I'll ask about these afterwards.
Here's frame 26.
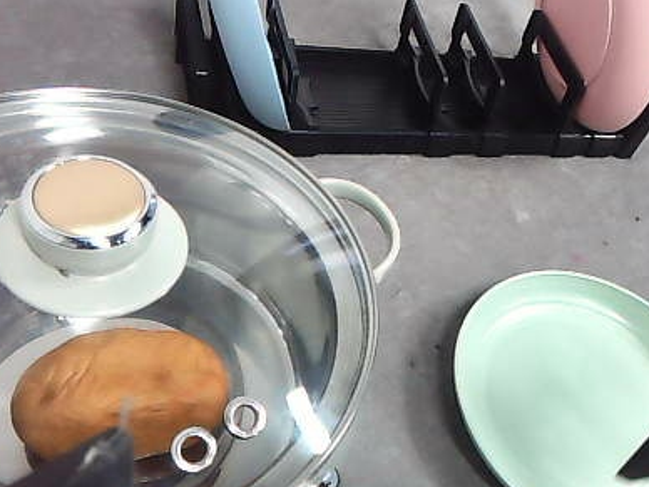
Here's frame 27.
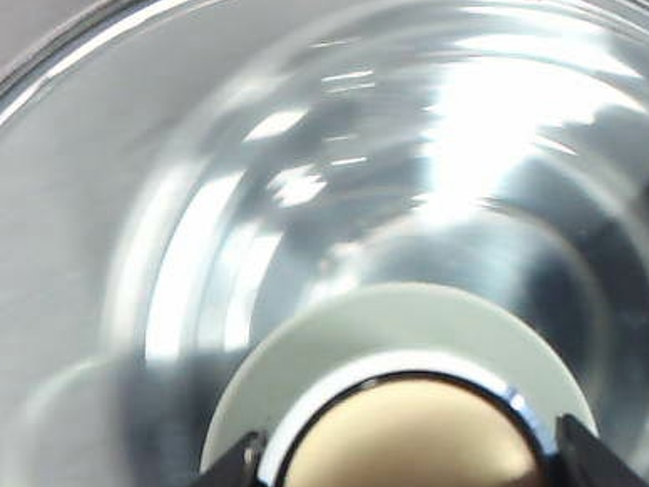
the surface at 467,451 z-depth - 4.2 inches
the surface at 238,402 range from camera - 5.6 inches
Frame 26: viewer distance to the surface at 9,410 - 16.0 inches
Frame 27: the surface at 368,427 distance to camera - 4.3 inches
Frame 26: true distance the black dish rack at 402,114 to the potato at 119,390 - 15.3 inches
